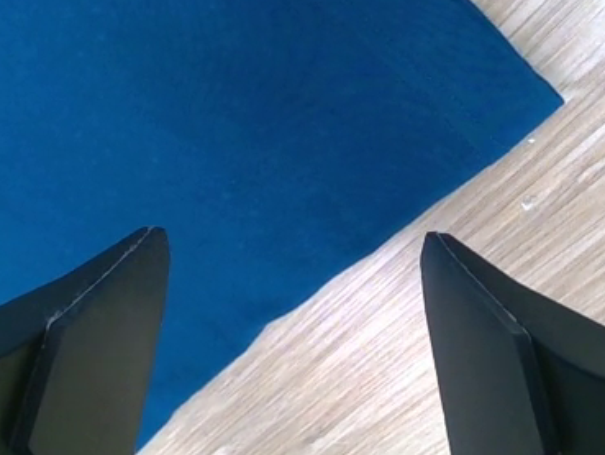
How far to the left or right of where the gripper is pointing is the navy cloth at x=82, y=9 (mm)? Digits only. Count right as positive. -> -68
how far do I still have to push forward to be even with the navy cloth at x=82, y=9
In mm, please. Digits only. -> 89
